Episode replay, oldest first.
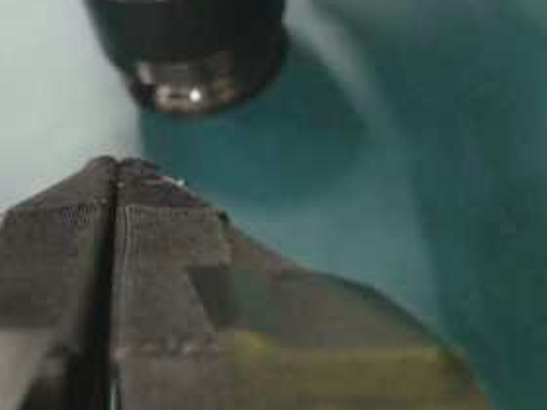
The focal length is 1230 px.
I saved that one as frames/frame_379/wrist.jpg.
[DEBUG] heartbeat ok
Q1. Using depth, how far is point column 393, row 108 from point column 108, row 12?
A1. about 10.7 cm

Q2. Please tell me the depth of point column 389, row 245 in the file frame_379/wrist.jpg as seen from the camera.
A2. about 40.1 cm

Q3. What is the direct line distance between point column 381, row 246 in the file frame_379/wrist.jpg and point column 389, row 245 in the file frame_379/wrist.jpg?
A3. about 0.3 cm

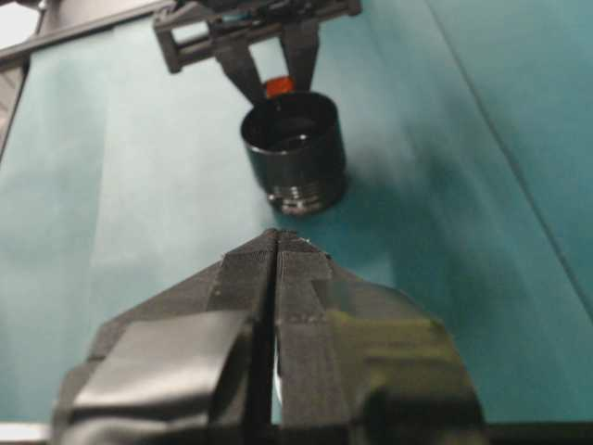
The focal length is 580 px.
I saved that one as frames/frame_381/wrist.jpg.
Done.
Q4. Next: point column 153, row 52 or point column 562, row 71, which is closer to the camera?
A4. point column 562, row 71

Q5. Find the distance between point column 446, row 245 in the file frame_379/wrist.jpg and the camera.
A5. about 39.8 cm

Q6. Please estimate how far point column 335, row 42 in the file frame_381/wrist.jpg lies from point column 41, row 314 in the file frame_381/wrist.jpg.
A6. about 37.6 cm

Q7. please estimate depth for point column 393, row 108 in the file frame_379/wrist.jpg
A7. about 43.6 cm

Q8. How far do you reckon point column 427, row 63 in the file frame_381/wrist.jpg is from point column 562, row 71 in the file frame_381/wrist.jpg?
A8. about 11.6 cm

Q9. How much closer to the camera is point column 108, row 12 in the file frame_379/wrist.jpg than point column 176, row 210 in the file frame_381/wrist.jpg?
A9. 9.1 cm

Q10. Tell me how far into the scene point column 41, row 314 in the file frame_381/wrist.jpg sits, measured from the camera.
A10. about 45.1 cm

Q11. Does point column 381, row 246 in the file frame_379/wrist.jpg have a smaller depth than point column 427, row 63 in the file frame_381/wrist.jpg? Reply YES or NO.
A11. YES

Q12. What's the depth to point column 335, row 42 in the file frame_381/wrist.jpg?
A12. about 58.4 cm

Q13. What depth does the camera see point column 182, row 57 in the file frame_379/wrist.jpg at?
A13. about 40.9 cm

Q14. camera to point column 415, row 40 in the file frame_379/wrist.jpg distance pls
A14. about 45.4 cm

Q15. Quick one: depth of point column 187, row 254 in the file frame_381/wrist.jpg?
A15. about 45.3 cm

